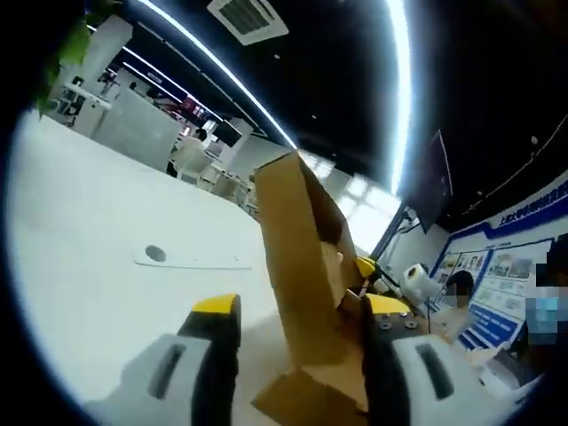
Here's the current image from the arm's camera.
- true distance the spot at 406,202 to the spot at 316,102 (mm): 2732
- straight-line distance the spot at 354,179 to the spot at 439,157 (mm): 4160
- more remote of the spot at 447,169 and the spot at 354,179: spot at 354,179
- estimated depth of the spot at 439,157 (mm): 703
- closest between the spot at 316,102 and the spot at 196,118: spot at 196,118
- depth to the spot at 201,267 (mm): 289
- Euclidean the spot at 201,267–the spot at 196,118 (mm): 3126
